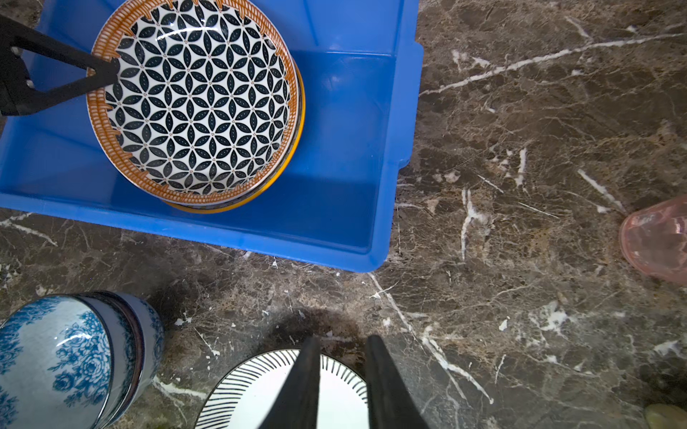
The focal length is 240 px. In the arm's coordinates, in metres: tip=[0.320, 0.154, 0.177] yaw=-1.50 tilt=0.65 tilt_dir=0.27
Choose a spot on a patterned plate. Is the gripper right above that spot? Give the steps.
Patterned plate: pixel (194, 121)
Going straight down, the gripper lands at: (364, 290)
Offset right in the picture ≈ -0.176 m
Offset up in the picture ≈ 0.168 m
Picture right, in the arm's axes = (cos(yaw), sin(yaw)) = (cos(-1.50), sin(-1.50)) = (0.071, -0.997)
Picture up, in the arm's axes = (-sin(yaw), cos(yaw)) = (0.997, 0.071)
Move = offset right * picture right + offset up * picture up = -0.176 * (0.071, -0.997) + 0.168 * (0.997, 0.071) = (0.155, 0.187) m
Goal = tip + move = (0.320, 0.154) + (0.155, 0.187) = (0.475, 0.341) m
Distance to move = sqrt(0.155^2 + 0.187^2) = 0.243 m
Lined up (within 0.02 m)? 0.243 >= 0.02, so no
